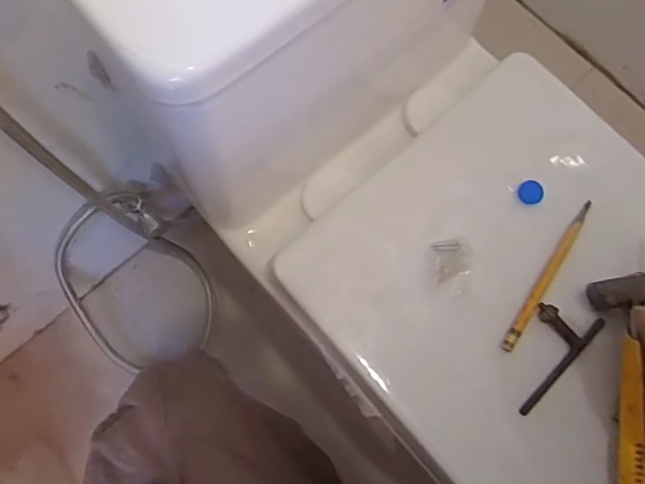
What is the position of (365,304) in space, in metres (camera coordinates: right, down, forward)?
(0.037, 0.053, 0.507)

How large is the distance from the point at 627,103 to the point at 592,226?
670 mm

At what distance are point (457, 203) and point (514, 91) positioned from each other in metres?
0.13

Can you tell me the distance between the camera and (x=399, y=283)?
1.670 feet

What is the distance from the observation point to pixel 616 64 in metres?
1.03

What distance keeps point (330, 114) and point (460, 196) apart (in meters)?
0.14

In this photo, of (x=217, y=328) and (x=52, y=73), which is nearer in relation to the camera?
(x=52, y=73)

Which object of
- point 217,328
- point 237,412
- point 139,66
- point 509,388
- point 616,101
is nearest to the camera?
point 139,66

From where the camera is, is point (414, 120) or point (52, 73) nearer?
point (52, 73)

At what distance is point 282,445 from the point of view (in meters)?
0.64

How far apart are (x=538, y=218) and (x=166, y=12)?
1.222 ft

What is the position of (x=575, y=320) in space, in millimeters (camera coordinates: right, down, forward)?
(217, 66, 514)

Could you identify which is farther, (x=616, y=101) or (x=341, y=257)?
(x=616, y=101)

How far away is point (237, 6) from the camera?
31.9 cm

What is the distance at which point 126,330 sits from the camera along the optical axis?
92.4 centimetres

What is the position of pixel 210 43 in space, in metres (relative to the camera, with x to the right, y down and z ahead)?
(-0.062, -0.109, 0.312)

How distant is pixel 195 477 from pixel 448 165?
14.63 inches

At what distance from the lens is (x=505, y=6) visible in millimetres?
1124

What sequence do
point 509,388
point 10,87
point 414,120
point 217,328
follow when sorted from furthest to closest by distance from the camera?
1. point 217,328
2. point 414,120
3. point 509,388
4. point 10,87

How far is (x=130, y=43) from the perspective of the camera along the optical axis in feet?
0.98

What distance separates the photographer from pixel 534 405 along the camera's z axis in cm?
49.4

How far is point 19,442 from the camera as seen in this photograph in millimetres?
846

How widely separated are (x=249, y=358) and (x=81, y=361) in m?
0.25
